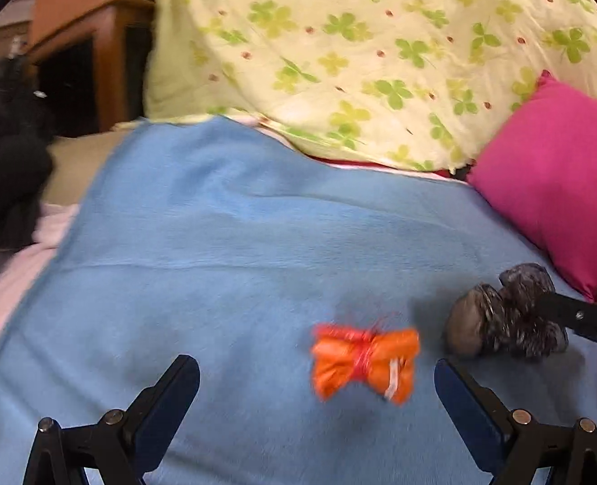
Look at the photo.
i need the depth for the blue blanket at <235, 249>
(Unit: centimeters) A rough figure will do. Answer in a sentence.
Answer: The camera is separated from the blue blanket at <235, 249> by 28 centimeters.
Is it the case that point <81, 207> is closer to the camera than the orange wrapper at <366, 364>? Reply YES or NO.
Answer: NO
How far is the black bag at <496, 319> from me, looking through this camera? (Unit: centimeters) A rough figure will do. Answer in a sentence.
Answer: Seen from the camera, the black bag at <496, 319> lies at a depth of 14 centimeters.
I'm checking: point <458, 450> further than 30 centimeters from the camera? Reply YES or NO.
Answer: NO
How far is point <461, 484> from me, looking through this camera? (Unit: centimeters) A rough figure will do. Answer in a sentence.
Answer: In this image, the depth of point <461, 484> is roughly 10 centimeters.
